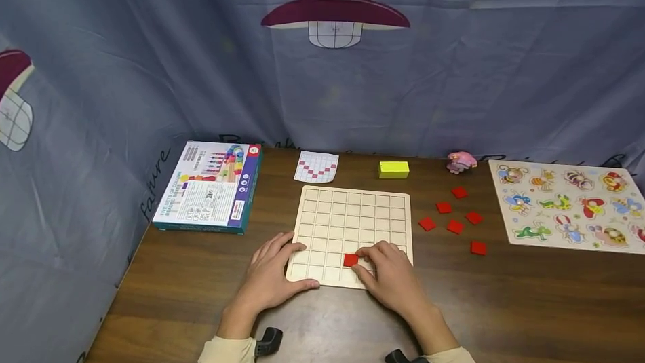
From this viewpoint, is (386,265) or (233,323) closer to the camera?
(233,323)

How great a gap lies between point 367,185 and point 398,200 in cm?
7.5

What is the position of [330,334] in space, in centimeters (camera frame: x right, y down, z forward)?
(1.2, 27.2, 50.6)

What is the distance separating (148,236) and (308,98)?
42.3cm

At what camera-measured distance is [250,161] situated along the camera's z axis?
687 mm

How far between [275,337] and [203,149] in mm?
444

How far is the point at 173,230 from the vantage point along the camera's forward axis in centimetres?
61.5

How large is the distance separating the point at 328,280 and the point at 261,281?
4.91 inches

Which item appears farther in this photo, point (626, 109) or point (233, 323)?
point (626, 109)

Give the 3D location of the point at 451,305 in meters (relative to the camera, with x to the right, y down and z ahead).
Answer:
(0.221, 0.235, 0.538)

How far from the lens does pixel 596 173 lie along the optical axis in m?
0.704

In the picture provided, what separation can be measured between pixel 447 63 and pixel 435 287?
413 millimetres

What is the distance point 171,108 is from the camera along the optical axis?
0.654m

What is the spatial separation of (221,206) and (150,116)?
246 millimetres

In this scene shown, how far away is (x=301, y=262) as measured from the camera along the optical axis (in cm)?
57.6

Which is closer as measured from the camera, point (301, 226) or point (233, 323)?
point (233, 323)

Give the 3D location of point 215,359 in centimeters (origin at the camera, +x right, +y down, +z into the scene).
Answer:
(-14.8, 27.1, 43.2)

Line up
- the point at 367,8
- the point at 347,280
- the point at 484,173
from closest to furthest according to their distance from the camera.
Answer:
the point at 367,8, the point at 347,280, the point at 484,173

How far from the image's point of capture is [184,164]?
671 mm

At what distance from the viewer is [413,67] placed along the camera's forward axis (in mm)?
518

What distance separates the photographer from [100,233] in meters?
0.483

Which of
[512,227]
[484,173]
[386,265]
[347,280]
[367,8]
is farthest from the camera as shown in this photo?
[484,173]

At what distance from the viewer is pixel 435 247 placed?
60.3 centimetres
